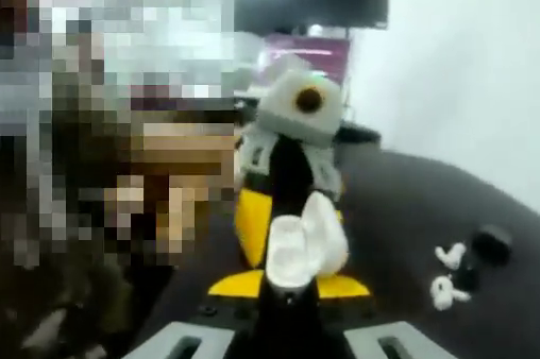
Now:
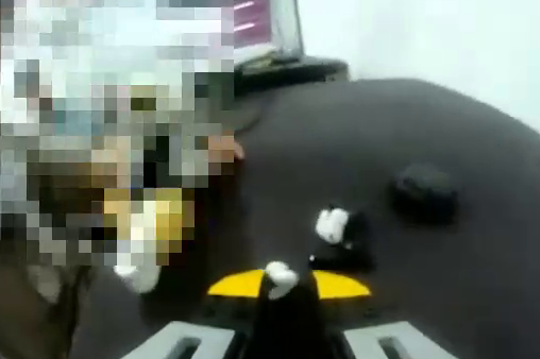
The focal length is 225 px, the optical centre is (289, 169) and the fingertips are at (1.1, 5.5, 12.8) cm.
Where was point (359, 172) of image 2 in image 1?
[445, 224]
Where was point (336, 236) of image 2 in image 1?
[458, 263]
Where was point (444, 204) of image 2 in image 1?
[506, 254]
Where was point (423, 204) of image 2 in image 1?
[496, 251]
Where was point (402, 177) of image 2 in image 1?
[483, 231]
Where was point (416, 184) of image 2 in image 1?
[494, 237]
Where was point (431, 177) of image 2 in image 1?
[502, 235]
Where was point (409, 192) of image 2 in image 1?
[491, 242]
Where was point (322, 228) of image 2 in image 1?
[444, 256]
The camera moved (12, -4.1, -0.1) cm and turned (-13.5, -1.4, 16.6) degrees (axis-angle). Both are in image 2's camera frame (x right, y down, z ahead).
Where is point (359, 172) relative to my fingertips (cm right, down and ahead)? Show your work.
Same point in image 1: (445, 224)
Lens distortion: too large to triangulate
Depth ≈ 20.9 cm
Right of the camera ≈ 6.8 cm
Down from the camera ≈ 0.3 cm
Offset = (right, down, depth) − fingertips = (6.8, 0.3, 20.9) − (1.1, 5.5, 12.8) = (5.7, -5.2, 8.1) cm
Would closing now pinch that exact spot? no
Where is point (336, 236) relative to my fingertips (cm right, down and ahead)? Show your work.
Same point in image 1: (458, 263)
Lens distortion: too large to triangulate
Depth ≈ 13.6 cm
Right of the camera ≈ 3.0 cm
Down from the camera ≈ 4.2 cm
Offset = (right, down, depth) − fingertips = (3.0, 4.2, 13.6) − (1.1, 5.5, 12.8) = (1.9, -1.3, 0.8) cm
Would closing now pinch that exact spot? maybe
